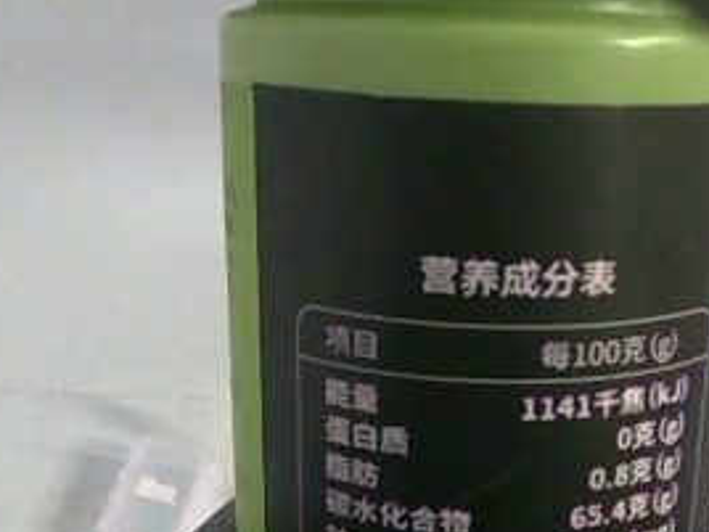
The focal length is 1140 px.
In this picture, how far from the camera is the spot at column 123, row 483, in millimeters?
402 mm
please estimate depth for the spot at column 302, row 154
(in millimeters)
95 mm
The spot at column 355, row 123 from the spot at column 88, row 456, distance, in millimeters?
361 mm
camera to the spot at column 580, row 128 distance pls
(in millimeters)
88 mm
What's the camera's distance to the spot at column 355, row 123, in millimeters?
91 mm
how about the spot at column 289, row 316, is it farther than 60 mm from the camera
Yes
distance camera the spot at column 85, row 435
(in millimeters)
434 mm
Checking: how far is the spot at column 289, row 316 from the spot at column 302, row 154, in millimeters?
14 mm
